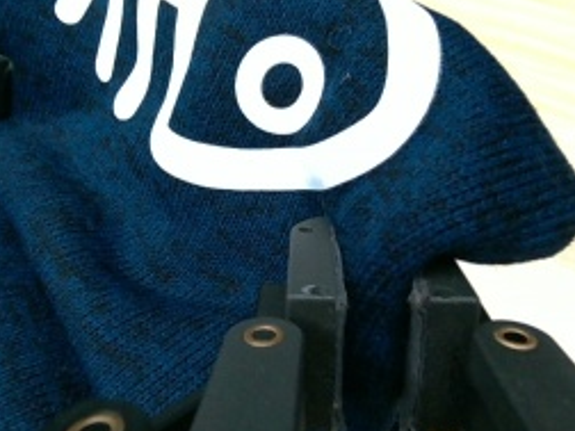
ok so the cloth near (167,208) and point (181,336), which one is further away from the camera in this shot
cloth near (167,208)

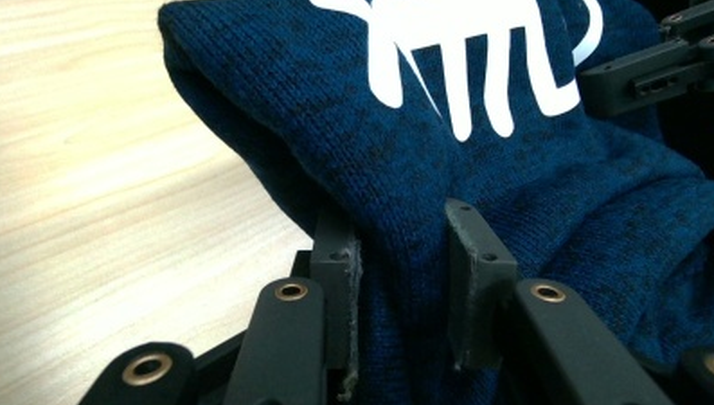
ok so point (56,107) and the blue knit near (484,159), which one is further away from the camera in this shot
point (56,107)

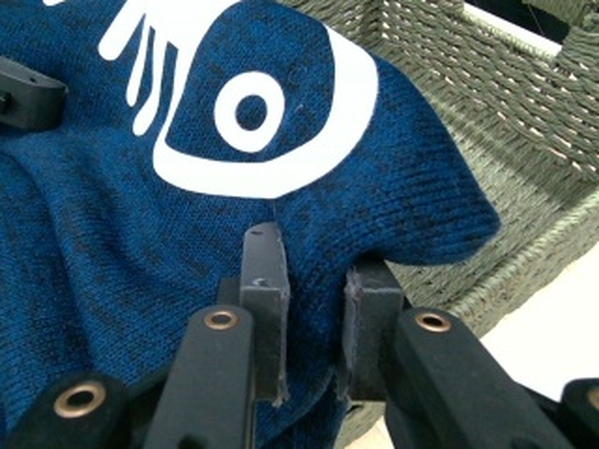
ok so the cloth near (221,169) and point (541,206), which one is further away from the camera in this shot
point (541,206)

